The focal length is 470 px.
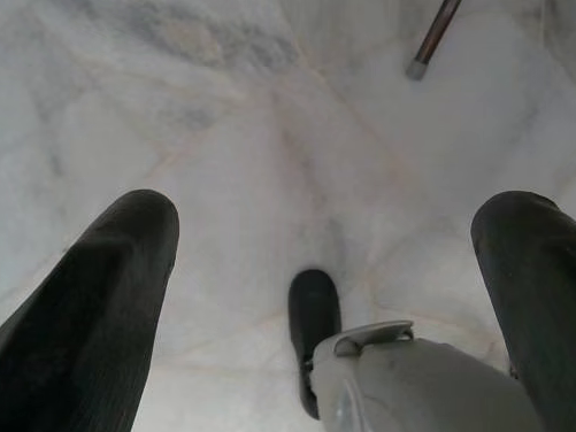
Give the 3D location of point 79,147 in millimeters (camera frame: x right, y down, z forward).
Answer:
(-288, -95, 641)

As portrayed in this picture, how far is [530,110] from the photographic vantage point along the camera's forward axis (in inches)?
26.00

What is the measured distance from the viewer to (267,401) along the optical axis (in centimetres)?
62.3

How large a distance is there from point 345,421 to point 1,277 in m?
0.547

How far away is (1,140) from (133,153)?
18.5cm

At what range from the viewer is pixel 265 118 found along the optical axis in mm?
647

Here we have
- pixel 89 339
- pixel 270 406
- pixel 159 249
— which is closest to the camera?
pixel 89 339

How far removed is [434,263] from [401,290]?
5.8 centimetres

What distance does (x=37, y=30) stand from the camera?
0.652 meters

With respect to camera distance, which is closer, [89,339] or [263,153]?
[89,339]

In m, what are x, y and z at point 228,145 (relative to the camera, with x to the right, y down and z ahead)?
(-0.083, -0.099, 0.643)

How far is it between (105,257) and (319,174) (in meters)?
0.579

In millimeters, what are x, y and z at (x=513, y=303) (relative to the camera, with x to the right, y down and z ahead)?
(42, 16, 86)

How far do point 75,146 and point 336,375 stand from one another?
0.506 m

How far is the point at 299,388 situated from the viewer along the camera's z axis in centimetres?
61.8

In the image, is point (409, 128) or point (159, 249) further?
point (409, 128)

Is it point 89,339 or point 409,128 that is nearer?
point 89,339

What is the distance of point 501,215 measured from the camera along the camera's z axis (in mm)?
94

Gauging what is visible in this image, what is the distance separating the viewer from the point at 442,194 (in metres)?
0.647

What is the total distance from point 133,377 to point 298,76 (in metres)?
0.618

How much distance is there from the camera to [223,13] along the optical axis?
2.153ft

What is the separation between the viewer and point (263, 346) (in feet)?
2.058

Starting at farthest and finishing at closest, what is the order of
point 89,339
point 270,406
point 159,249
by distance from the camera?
point 270,406, point 159,249, point 89,339
